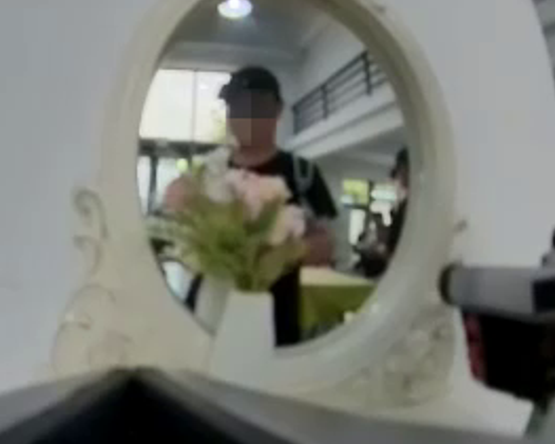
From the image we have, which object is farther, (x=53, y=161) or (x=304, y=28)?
(x=304, y=28)

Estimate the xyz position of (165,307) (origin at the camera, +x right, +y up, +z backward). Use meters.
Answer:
(-0.136, -0.113, -0.387)

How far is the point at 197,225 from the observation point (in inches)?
12.73

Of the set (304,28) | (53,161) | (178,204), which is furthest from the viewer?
(304,28)

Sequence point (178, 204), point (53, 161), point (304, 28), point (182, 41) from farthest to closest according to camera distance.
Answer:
point (304, 28), point (182, 41), point (53, 161), point (178, 204)

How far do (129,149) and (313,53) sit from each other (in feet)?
1.114

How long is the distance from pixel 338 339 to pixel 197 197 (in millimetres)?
340

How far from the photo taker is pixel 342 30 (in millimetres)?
537

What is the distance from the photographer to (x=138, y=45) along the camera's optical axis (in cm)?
36.4

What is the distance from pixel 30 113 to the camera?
1.115 ft

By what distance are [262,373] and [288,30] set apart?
495mm

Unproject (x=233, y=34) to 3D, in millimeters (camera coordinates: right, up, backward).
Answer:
(-48, 286, -457)

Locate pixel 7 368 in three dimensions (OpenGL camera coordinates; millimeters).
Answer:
(-377, -238, -333)

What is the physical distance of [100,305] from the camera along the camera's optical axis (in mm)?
362

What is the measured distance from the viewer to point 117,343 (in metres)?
0.363

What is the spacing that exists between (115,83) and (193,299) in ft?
1.013

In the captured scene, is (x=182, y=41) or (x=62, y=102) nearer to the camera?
(x=62, y=102)

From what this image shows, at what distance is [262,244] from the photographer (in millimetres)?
342

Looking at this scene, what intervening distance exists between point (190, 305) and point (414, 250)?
36.8 centimetres

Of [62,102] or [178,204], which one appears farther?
[62,102]

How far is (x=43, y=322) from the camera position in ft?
1.158

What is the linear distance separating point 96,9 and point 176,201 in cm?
34.3

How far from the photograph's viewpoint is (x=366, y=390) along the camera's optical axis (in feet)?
1.689
